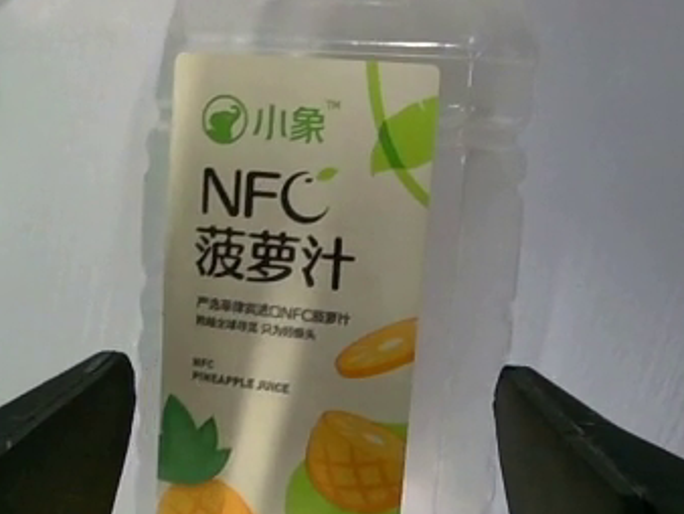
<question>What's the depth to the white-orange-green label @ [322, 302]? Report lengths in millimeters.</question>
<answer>About 153 mm</answer>
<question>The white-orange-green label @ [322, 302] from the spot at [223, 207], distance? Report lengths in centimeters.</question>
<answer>About 2.6 cm</answer>
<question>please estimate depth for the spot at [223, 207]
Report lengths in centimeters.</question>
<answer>About 15.4 cm</answer>
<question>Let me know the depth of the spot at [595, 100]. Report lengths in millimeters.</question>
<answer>About 217 mm</answer>
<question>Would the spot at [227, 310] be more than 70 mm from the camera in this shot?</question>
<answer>Yep</answer>
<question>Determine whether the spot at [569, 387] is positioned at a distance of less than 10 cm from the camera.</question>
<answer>Nope</answer>
